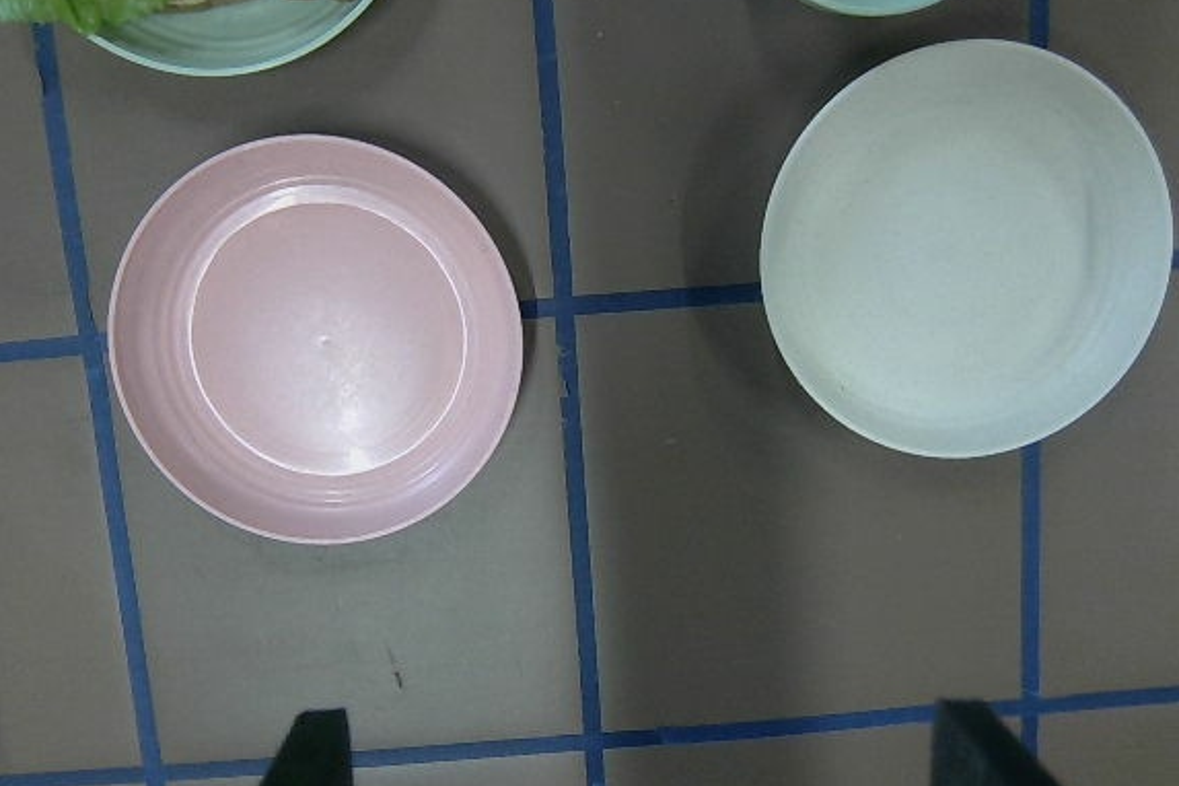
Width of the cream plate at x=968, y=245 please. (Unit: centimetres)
20.0

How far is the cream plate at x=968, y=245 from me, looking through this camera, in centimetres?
48.2

